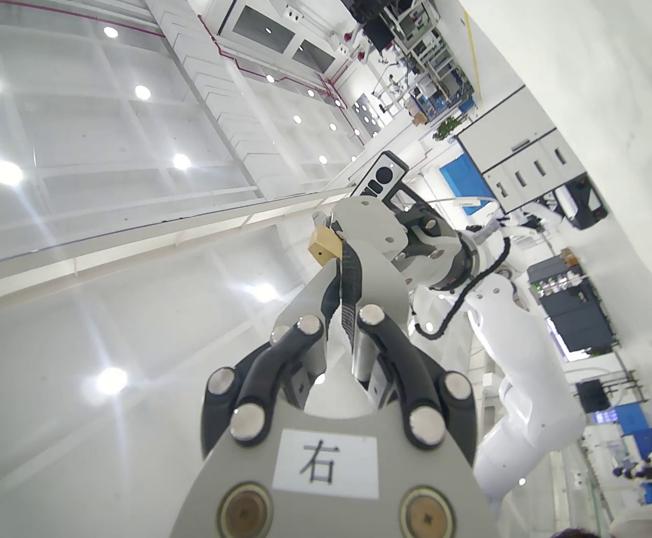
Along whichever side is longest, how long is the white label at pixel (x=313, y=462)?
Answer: 2.3 cm.
